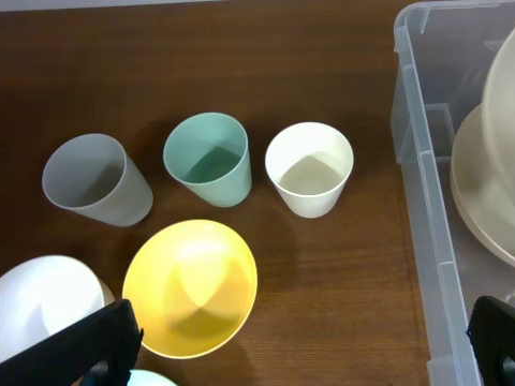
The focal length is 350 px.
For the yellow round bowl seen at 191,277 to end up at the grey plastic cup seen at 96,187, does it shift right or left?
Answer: left
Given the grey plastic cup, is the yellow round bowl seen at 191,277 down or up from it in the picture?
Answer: down
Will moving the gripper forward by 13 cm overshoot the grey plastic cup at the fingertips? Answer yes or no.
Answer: No.
